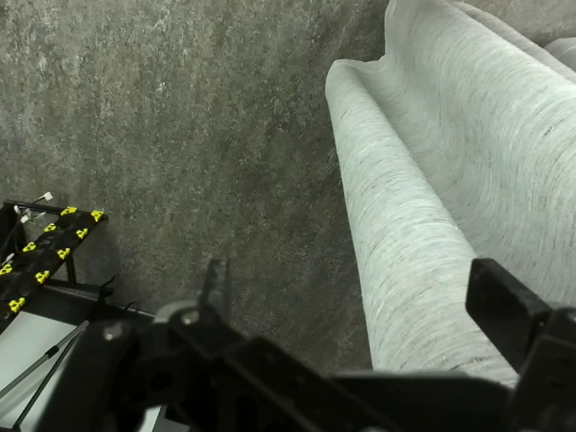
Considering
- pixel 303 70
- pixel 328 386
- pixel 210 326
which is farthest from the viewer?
pixel 303 70

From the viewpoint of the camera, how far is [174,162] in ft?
4.57

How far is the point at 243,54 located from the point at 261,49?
0.172 ft

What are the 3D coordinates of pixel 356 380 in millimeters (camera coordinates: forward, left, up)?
(96, -15, -36)

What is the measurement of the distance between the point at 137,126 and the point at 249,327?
2.747ft

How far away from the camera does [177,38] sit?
3.963 feet

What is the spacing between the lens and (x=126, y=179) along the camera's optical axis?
4.727ft

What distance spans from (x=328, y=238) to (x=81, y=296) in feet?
3.21

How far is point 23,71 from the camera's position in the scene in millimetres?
1292

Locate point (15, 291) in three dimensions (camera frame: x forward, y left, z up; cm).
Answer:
(120.8, 77.3, -21.6)

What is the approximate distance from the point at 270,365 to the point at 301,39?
3.950ft

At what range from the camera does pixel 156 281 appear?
1620 mm

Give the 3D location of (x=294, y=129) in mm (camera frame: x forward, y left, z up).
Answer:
(1304, -17, 254)

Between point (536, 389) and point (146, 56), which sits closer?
point (536, 389)

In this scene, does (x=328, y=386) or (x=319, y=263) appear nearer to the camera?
(x=328, y=386)

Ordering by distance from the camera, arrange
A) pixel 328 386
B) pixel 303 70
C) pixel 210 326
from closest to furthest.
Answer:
1. pixel 328 386
2. pixel 210 326
3. pixel 303 70

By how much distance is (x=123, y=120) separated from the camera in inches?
52.83

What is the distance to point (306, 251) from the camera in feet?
4.87

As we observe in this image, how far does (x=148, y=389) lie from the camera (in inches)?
4.32

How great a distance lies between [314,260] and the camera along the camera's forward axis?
4.908 feet

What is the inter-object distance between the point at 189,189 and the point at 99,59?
467mm

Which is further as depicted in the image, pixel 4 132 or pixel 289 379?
pixel 4 132

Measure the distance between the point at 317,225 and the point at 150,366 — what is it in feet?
4.38
